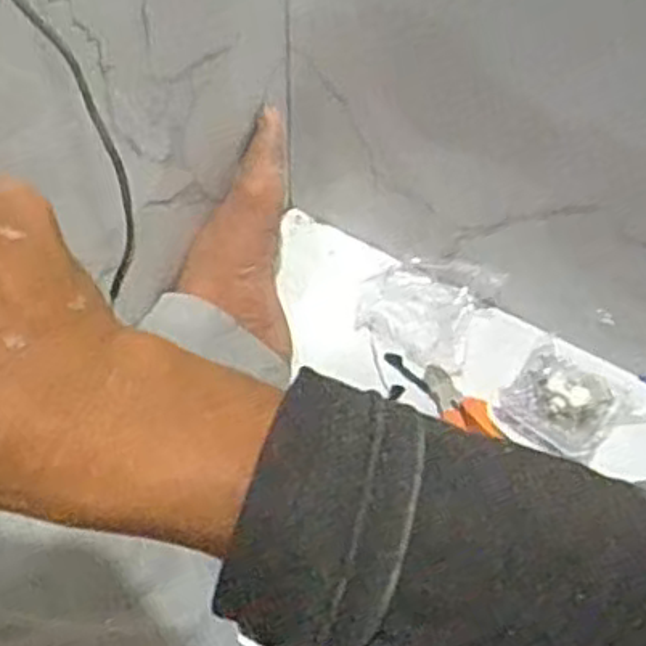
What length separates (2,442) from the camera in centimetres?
24.0

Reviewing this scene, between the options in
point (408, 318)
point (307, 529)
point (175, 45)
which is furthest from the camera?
point (408, 318)

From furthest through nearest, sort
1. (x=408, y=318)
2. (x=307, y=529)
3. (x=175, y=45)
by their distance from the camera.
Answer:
(x=408, y=318) > (x=175, y=45) > (x=307, y=529)

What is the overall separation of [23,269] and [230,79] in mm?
465

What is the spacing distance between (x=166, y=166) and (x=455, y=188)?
25.5cm

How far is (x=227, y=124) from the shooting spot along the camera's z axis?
0.714m

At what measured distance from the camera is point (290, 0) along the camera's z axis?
2.295 ft

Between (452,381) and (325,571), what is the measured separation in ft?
1.795

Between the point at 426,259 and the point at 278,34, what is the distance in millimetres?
245

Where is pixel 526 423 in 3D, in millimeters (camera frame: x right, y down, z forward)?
(173, 86, 758)

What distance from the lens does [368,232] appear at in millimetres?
871

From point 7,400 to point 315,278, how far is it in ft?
2.066

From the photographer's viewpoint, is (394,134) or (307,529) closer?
(307,529)

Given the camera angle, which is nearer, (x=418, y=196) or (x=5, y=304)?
(x=5, y=304)

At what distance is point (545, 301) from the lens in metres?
0.805

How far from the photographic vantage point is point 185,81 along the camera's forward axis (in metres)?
0.633

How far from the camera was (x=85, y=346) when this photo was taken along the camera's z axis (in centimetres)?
25.5

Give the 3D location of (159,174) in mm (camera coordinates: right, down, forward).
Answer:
(-115, -105, 650)

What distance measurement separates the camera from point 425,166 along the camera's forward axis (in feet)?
2.544

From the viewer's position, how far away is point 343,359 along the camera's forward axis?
0.809 metres

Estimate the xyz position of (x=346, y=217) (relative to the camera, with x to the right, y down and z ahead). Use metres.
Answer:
(0.023, -0.102, 0.879)

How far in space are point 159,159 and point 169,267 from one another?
0.110 metres

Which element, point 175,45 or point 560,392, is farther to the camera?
point 560,392
